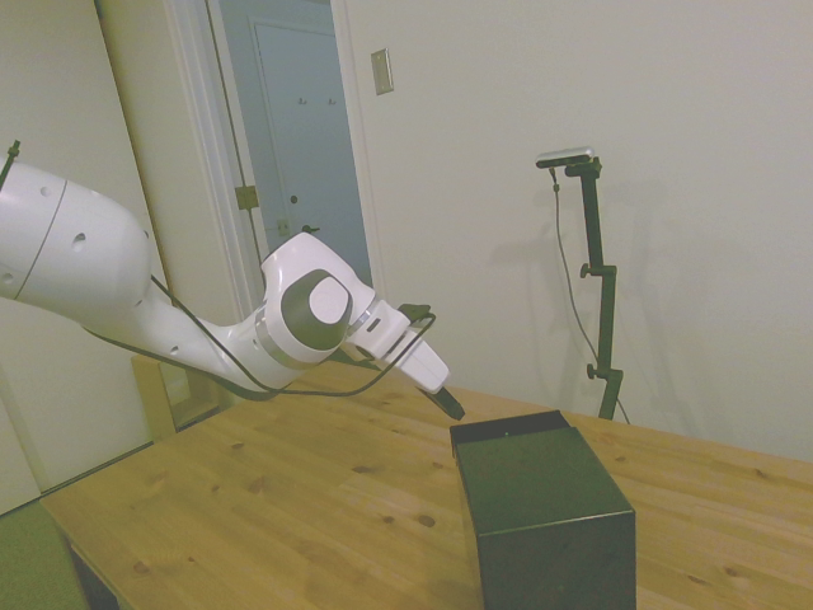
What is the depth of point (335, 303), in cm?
57.0
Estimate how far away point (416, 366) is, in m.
0.599
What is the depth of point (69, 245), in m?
0.390
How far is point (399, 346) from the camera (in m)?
0.605
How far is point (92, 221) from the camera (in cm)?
40.4
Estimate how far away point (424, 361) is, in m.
0.602
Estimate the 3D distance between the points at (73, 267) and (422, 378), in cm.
36.8
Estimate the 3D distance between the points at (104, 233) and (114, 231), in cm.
0.9
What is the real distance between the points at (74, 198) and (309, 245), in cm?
25.8
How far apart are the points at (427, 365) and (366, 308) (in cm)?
10.7
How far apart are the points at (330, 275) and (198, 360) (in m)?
0.176
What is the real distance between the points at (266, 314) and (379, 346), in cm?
13.5
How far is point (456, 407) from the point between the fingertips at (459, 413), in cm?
1.8
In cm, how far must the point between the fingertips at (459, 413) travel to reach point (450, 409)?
2.4
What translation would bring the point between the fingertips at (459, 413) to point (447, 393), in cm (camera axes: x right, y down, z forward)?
-1.9, -3.4, -2.3
